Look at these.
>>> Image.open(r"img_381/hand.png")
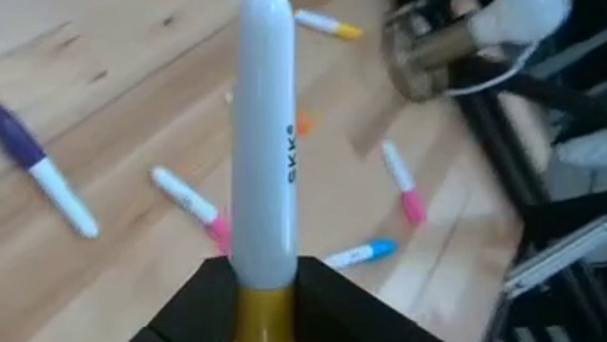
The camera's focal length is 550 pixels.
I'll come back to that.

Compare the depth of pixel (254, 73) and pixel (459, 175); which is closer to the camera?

Pixel (254, 73).

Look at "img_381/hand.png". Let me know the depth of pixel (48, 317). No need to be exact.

About 0.27 m.

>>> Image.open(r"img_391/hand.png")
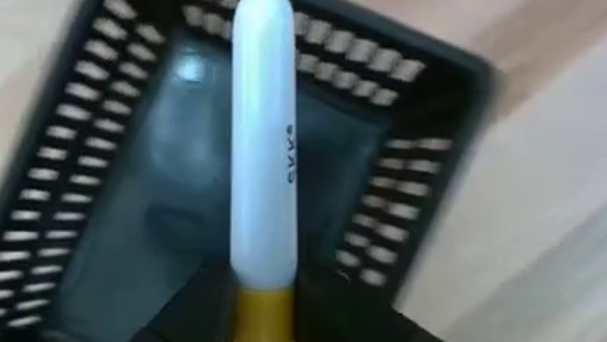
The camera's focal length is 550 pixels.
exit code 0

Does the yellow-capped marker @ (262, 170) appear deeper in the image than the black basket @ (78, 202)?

No.

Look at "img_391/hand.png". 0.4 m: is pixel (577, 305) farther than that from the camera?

No.

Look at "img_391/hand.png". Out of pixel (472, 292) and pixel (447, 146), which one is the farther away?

Pixel (472, 292).

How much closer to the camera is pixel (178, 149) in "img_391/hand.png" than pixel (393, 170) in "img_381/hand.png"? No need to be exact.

0.34 m.

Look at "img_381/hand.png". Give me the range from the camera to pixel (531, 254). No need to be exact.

About 0.70 m.

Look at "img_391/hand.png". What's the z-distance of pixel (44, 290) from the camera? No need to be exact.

About 0.19 m.

